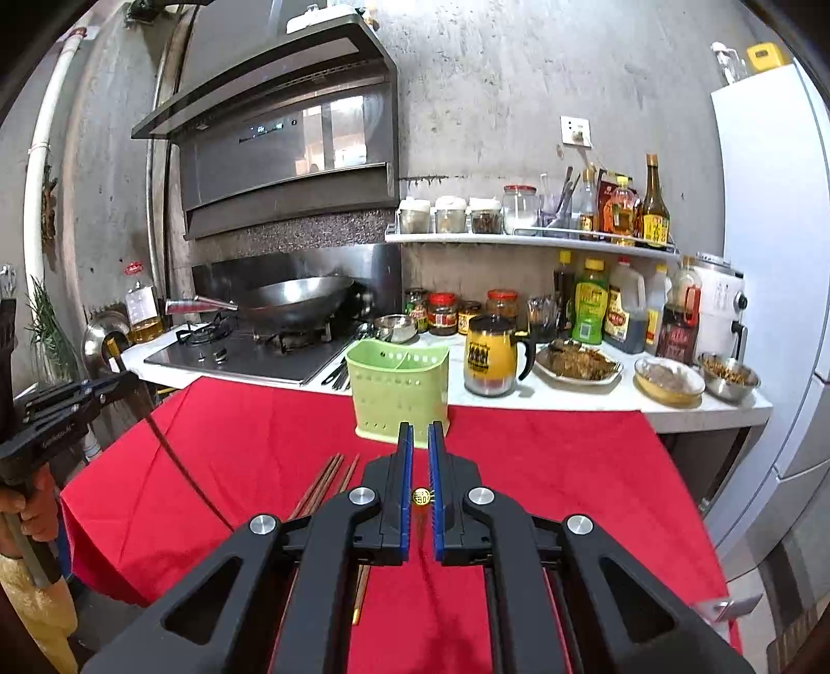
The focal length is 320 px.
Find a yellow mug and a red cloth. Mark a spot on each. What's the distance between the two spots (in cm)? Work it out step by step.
Yellow mug: at (491, 359), depth ≈ 55.4 cm
Red cloth: at (252, 445), depth ≈ 45.4 cm
Offset in the image plane ≈ 42.2 cm
Depth offset = 55.4 - 45.4 = 10.0 cm
Total distance = sqrt(offset in the image plane^2 + depth offset^2) = sqrt(42.2^2 + 10.0^2) = 43.4 cm
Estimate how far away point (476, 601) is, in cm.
23.3
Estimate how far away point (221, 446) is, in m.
0.44
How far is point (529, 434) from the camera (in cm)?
47.3
